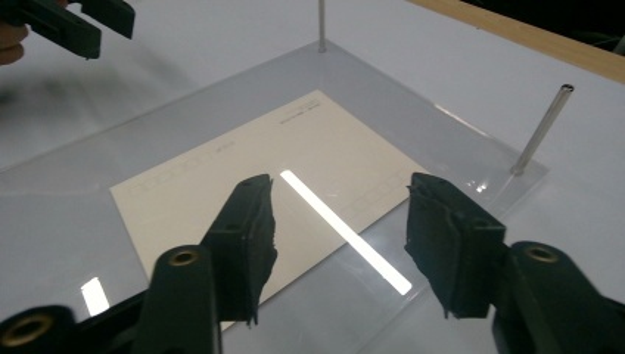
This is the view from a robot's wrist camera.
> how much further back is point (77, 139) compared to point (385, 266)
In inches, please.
3.0 in
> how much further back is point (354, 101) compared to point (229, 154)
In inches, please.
1.5 in
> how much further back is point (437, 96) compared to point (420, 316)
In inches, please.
4.6 in
